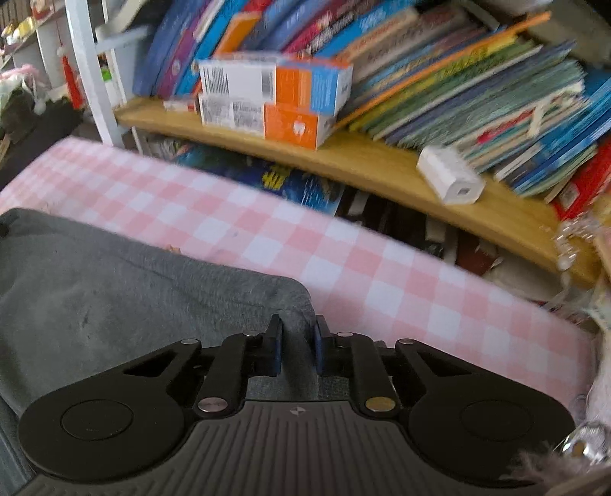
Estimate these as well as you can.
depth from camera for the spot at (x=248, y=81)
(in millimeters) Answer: 225 mm.
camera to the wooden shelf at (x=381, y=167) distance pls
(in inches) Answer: 9.5 in.
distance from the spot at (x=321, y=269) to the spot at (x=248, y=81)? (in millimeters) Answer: 182 mm.
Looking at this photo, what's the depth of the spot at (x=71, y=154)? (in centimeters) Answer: 35.7 cm.
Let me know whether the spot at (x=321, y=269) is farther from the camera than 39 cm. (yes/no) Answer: No.
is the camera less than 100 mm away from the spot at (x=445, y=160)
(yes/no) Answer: No.
